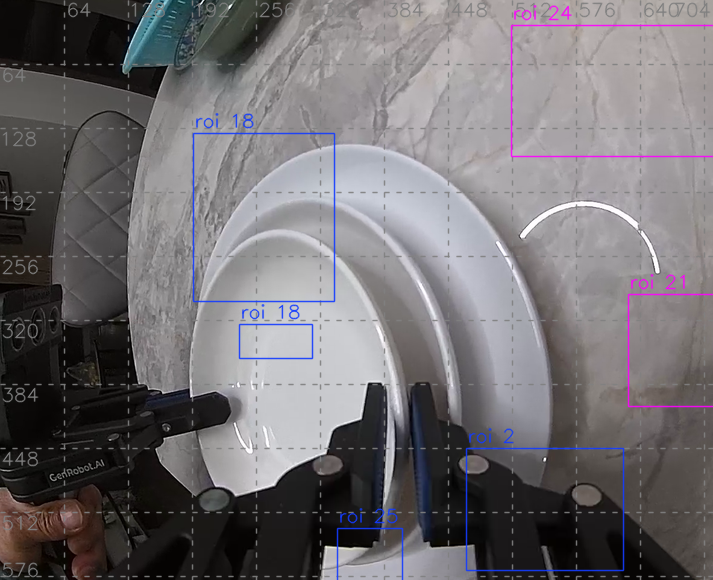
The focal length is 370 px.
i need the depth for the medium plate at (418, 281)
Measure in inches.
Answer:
4.6 inches
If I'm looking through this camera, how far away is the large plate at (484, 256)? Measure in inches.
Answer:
4.4 inches
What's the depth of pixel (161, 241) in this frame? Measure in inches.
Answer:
14.9 inches
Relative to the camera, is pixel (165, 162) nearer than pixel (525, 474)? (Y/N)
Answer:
N
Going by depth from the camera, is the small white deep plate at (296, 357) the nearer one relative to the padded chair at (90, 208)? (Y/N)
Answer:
Y
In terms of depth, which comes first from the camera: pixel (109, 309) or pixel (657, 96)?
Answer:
pixel (657, 96)
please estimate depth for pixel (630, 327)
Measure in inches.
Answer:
3.8 inches
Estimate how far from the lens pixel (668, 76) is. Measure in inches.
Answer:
3.3 inches
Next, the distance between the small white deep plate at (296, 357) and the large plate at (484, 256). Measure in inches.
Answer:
4.3 inches
